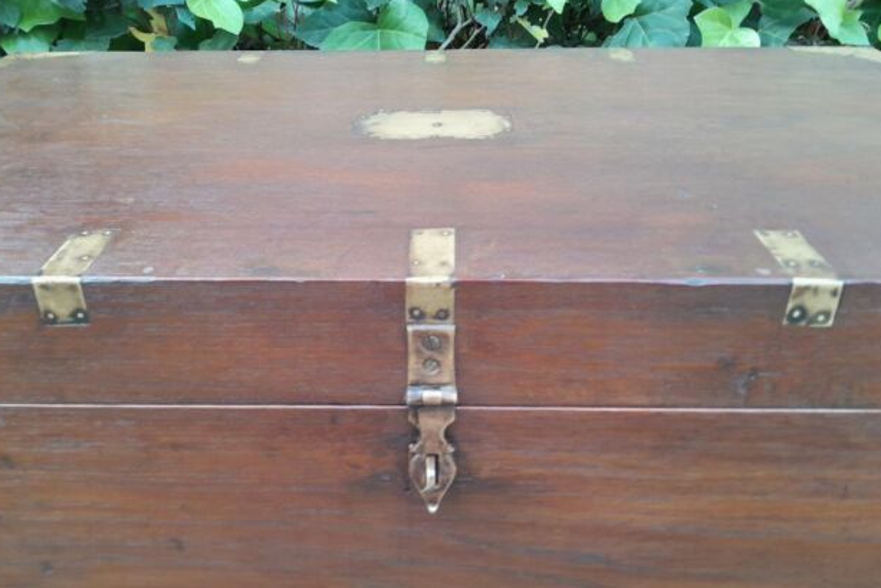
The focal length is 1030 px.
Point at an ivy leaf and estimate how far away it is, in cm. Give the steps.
Location: (384, 30)
Opposite edges: (321, 45), (426, 20)
Size in pixels = sqrt((426 - 321)^2 + (45 - 20)^2) = 108 px
True size ≈ 9.0 cm
Depth = focal length * true size / size in pixels = 1030 * 9.0 / 108 = 85.8 cm
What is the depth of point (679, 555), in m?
0.517
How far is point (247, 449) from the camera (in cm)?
49.6
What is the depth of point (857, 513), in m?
0.501
